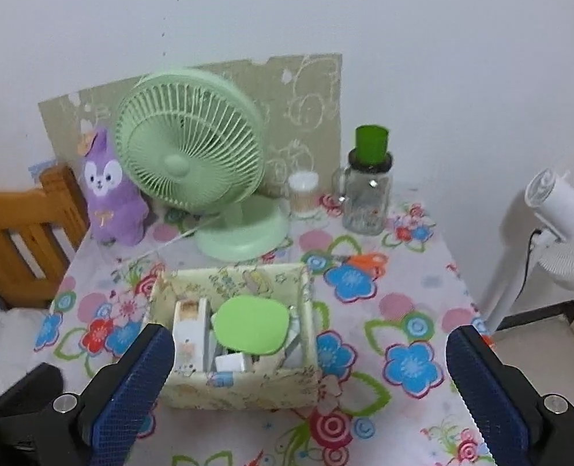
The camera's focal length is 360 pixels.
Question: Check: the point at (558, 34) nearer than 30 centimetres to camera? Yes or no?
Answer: no

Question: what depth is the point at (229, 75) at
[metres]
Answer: 0.565 metres

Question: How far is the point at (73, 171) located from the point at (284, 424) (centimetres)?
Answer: 64.3 centimetres

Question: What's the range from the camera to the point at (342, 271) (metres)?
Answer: 0.555 metres

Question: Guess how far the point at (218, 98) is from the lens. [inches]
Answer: 15.1 inches

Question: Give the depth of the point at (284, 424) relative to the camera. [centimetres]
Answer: 37.5 centimetres

